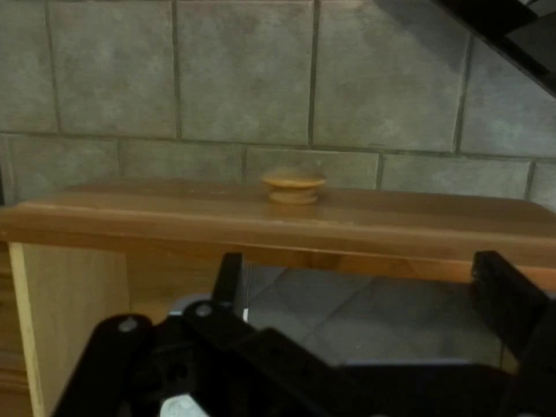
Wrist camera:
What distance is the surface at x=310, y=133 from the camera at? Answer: Approx. 869 millimetres.
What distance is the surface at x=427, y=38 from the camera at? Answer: Approx. 781 millimetres.
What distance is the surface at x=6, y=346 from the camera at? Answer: Approx. 548 millimetres.
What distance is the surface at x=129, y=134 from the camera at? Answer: Approx. 955 millimetres.
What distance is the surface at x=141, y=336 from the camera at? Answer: Approx. 103 millimetres.
